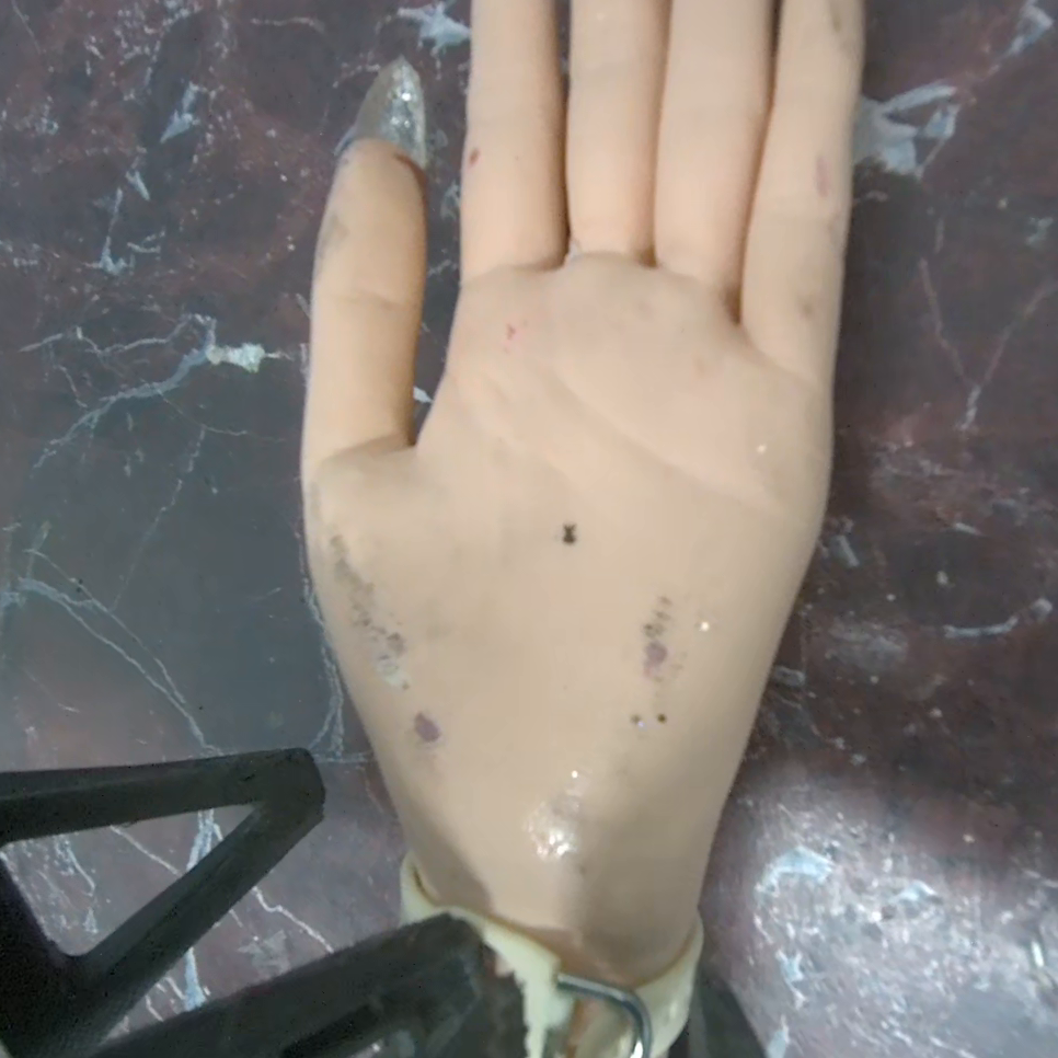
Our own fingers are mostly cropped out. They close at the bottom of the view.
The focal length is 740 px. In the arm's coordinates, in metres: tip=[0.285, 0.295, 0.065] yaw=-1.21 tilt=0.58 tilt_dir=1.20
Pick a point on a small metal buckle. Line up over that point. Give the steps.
Small metal buckle: pixel (586, 988)
Spot straight below the gripper: (658, 940)
Gap right in the image ≈ -0.008 m
Gap up in the image ≈ -0.004 m
Image right, in the arm's axes = (cos(yaw), sin(yaw)) = (cos(-1.21), sin(-1.21)) = (0.353, -0.936)
Image up, in the arm's axes = (-sin(yaw), cos(yaw)) = (0.936, 0.353)
Move = gap right × image right + gap up × image up = -0.008 × (0.353, -0.936) + (-0.004) × (0.936, 0.353) = (-0.007, 0.006) m
Goal = tip + move = (0.285, 0.295) + (-0.007, 0.006) = (0.278, 0.301) m
Length of the move = √((-0.007)² + 0.006²) = 0.009 m
Already lined up (within 0.02 m)? 0.009 < 0.02, so yes
